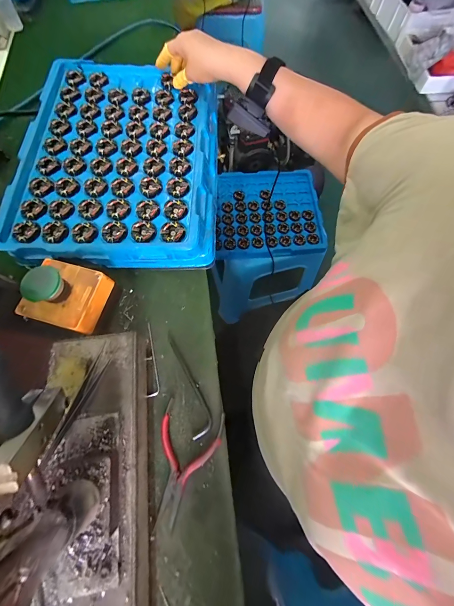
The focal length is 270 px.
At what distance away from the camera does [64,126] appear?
1.316 feet

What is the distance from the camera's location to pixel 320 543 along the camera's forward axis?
276 millimetres

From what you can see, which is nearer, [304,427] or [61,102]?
[304,427]

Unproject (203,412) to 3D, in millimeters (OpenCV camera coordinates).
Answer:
(-28, 126, 344)

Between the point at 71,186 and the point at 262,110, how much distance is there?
304 mm

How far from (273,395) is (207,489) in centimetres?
12.3

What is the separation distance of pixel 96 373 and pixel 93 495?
0.352 ft

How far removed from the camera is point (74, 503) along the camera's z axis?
0.734ft

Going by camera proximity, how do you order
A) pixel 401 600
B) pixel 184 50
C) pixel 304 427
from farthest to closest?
pixel 184 50, pixel 304 427, pixel 401 600

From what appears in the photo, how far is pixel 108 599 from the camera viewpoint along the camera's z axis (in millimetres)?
265

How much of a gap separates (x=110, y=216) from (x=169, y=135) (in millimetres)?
166

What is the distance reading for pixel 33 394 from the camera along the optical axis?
0.685ft

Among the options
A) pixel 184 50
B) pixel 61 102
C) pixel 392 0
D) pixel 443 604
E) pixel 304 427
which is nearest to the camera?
pixel 443 604

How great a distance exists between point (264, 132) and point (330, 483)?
456 millimetres

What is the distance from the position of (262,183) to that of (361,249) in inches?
23.49

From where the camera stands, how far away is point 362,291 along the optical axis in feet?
0.800

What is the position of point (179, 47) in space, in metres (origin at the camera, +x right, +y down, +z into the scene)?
(-0.072, -0.386, 0.356)

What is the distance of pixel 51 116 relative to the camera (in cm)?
40.4

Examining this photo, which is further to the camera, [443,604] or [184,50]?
[184,50]

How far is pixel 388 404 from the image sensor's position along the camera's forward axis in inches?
8.92

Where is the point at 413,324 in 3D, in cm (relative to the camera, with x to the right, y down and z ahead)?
(14.2, 1.4, 20.4)

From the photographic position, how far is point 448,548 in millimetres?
192

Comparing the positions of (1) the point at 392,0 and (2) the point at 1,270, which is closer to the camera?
(2) the point at 1,270
